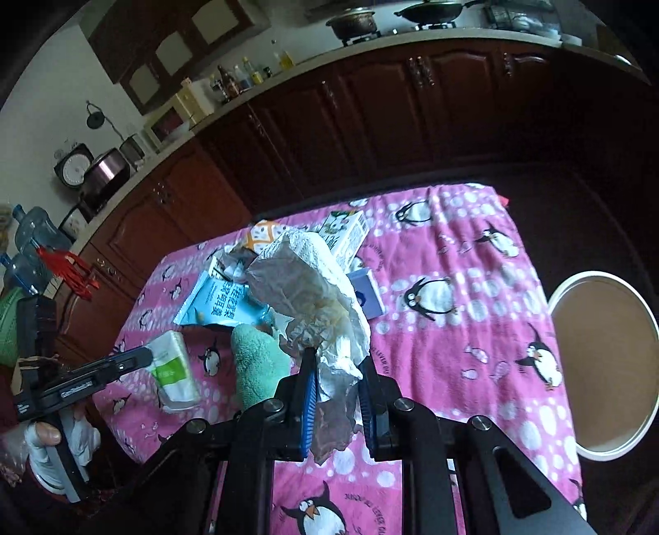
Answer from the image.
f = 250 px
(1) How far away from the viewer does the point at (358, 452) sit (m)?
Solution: 0.174
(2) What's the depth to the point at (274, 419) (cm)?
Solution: 7.5
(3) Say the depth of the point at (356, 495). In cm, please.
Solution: 13.8
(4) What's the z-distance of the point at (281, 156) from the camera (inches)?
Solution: 46.2
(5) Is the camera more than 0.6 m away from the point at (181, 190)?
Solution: yes
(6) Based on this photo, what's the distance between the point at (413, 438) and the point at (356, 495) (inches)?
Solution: 5.0
